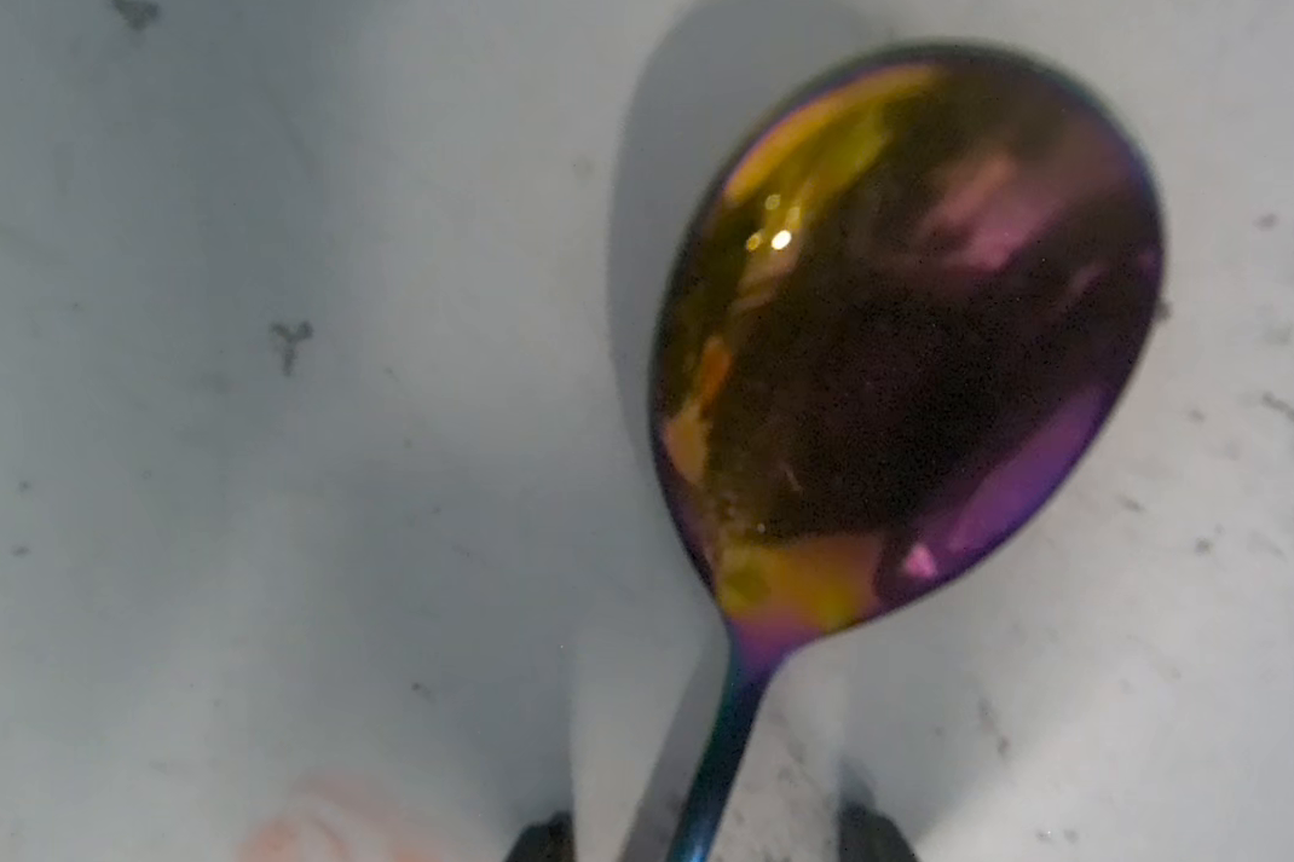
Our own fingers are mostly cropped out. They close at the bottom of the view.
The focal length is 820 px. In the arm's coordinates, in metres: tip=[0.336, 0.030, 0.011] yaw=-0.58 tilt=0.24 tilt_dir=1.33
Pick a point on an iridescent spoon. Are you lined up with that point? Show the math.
Iridescent spoon: at (838, 437)
Where the gripper would land: (682, 847)
Gap right in the picture ≈ 0.013 m
Gap up in the picture ≈ 0.051 m
Picture right, in the arm's axes = (cos(yaw), sin(yaw)) = (cos(-0.58), sin(-0.58)) = (0.836, -0.548)
Picture up, in the arm's axes = (-sin(yaw), cos(yaw)) = (0.548, 0.836)
Move = gap right × picture right + gap up × picture up = 0.013 × (0.836, -0.548) + 0.051 × (0.548, 0.836) = (0.039, 0.036) m
Goal = tip + move = (0.336, 0.030) + (0.039, 0.036) = (0.375, 0.066) m
Length of the move = √(0.039² + 0.036²) = 0.053 m
Lined up (within 0.02 m)? 0.053 ≥ 0.02, so no
